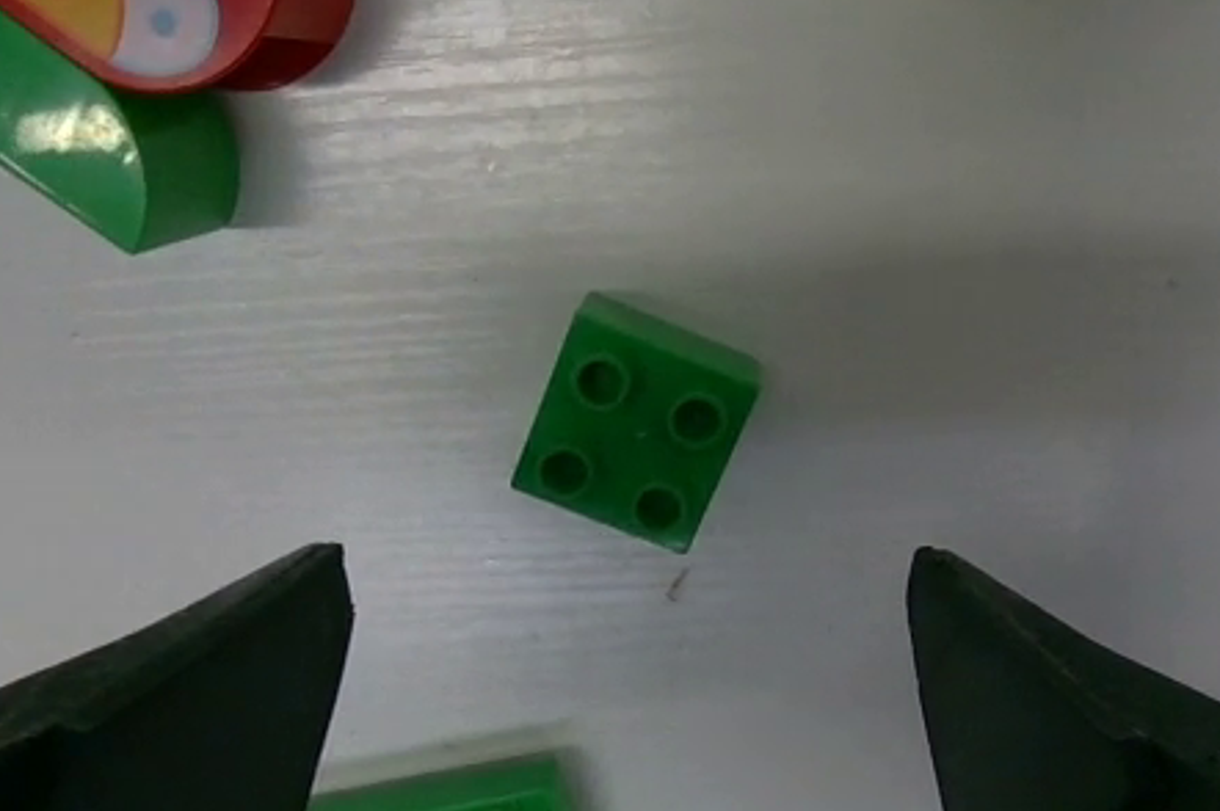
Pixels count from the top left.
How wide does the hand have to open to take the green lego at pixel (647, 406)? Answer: 3.1 centimeters
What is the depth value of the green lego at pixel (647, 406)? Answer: 17.2 centimeters
